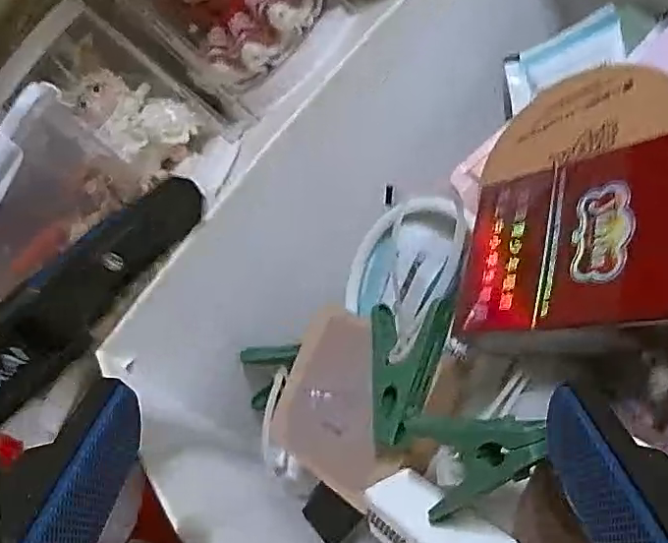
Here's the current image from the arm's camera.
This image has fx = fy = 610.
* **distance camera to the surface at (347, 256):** 0.287 meters.
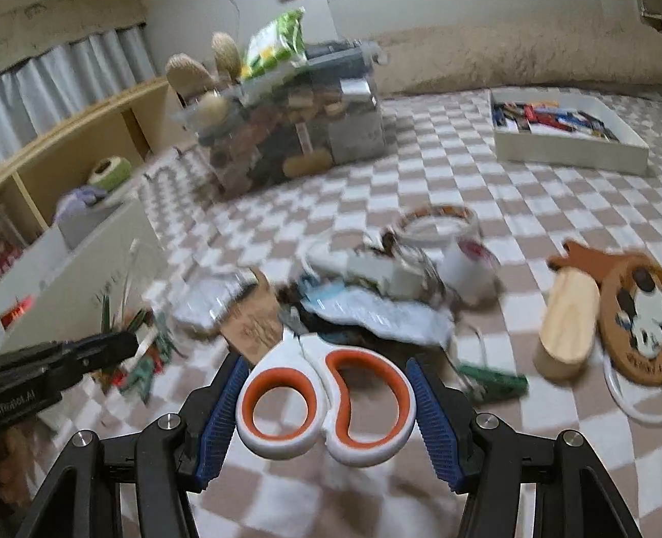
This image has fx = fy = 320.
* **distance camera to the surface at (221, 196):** 0.588 meters.
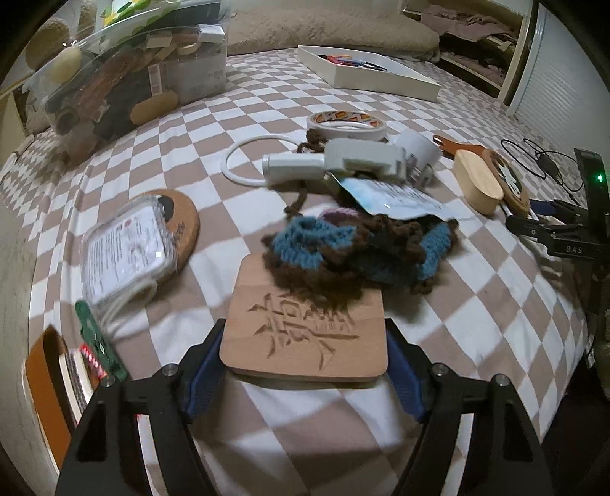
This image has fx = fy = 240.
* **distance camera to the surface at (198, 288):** 0.127 meters.
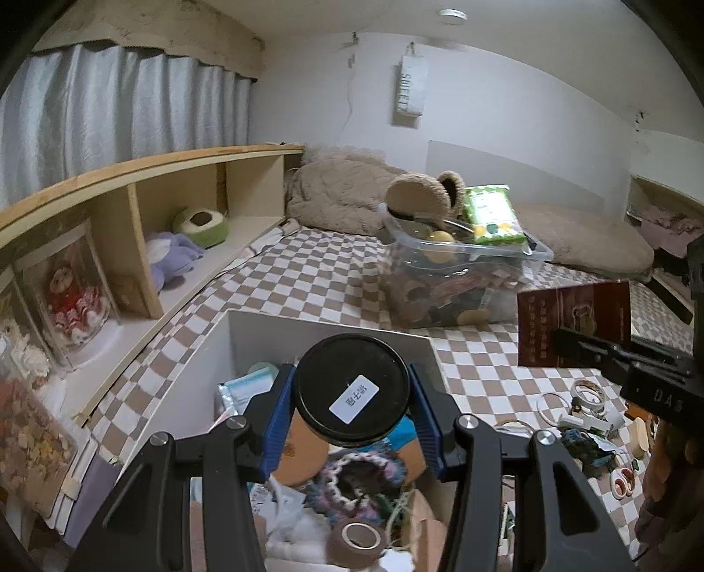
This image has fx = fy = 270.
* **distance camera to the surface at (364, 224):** 0.937 meters.
